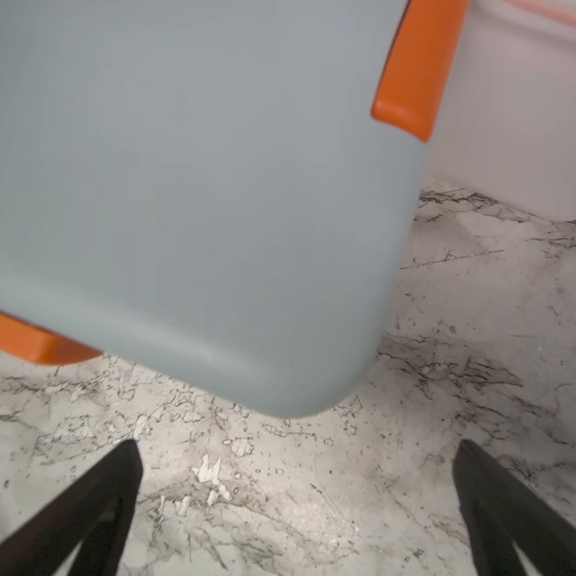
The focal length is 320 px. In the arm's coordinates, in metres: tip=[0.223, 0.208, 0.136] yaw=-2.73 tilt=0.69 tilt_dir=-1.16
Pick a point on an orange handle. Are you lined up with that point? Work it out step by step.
Orange handle: pixel (417, 70)
Where the gripper would land, going straight down: (299, 403)
Error right in the picture ≈ 0.031 m
Error up in the picture ≈ 0.100 m
Picture right, in the arm's axes = (cos(yaw), sin(yaw)) = (cos(-2.73), sin(-2.73)) = (-0.916, -0.400)
Picture up, in the arm's axes = (-sin(yaw), cos(yaw)) = (0.400, -0.916)
Move = error right · picture right + error up · picture up = 0.031 · (-0.916, -0.400) + 0.100 · (0.400, -0.916) = (0.012, -0.104) m
New position = tip + move = (0.223, 0.208) + (0.012, -0.104) = (0.235, 0.104) m
Length of the move = √(0.012² + (-0.104)²) = 0.105 m
Lined up (within 0.02 m)? 0.105 ≥ 0.02, so no
